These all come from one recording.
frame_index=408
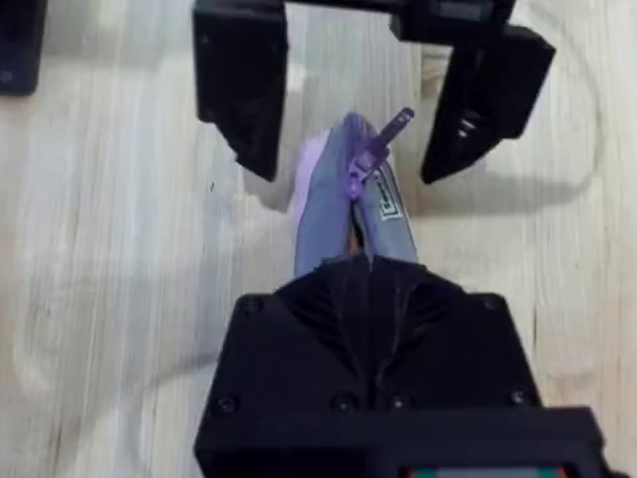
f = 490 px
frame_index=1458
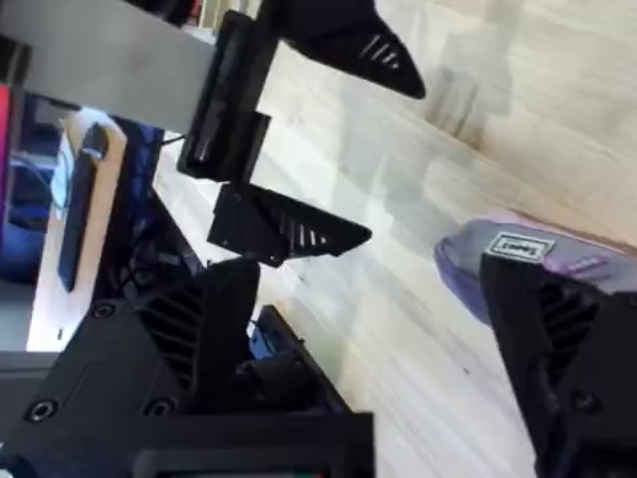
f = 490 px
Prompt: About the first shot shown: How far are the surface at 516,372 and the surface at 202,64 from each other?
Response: 18.5 cm.

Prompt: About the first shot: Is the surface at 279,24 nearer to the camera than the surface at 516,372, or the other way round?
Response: The surface at 516,372.

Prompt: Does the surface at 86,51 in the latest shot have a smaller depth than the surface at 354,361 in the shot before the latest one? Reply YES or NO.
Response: NO.

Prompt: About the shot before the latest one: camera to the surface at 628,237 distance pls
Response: 35.9 cm.

